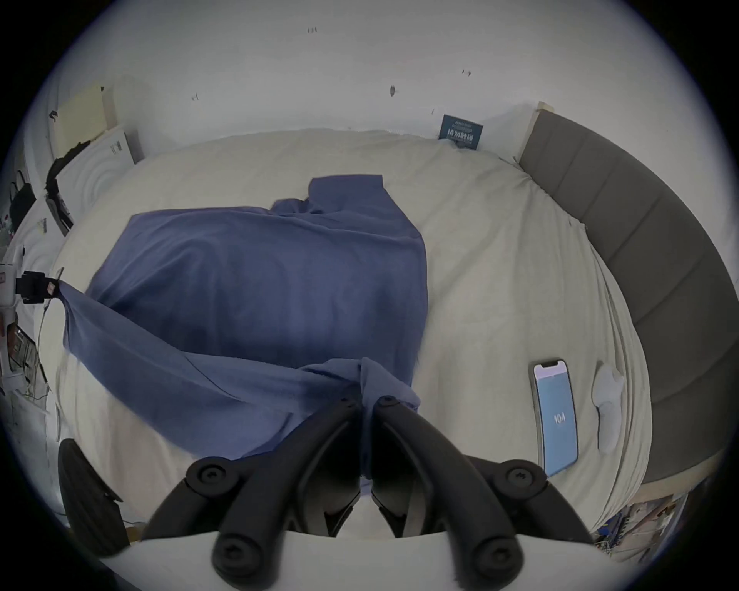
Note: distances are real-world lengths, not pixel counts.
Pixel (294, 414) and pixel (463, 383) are 0.16m apart.
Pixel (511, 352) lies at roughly 0.21m from the camera.
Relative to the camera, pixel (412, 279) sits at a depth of 0.25m.
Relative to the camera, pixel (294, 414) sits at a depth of 0.17m.
